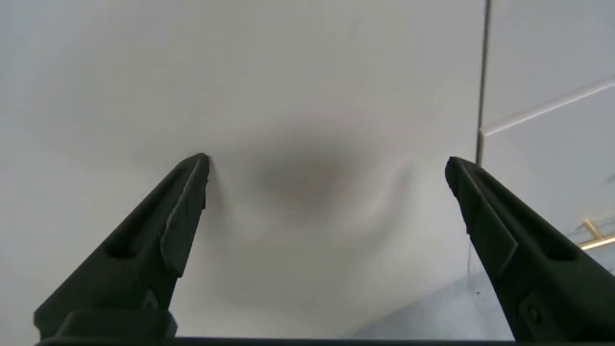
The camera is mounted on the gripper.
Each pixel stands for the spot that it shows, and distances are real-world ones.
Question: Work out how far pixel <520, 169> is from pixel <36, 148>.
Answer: 27.5 cm

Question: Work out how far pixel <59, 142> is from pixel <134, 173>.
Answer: 3.0 cm

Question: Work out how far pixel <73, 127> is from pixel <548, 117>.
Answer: 23.3 cm

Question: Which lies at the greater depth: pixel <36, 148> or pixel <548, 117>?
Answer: pixel <548, 117>

